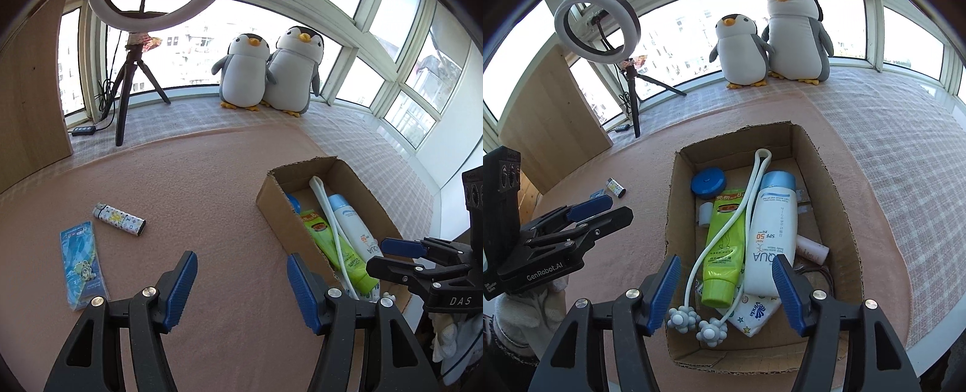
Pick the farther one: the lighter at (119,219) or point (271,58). Point (271,58)
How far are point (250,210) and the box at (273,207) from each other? 1.7 inches
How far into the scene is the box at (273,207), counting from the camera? 9.3 inches
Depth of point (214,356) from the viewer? 5.5 inches
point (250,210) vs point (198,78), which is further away Point (198,78)
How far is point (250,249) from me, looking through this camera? 9.0 inches
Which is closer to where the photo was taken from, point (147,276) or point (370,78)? Point (147,276)
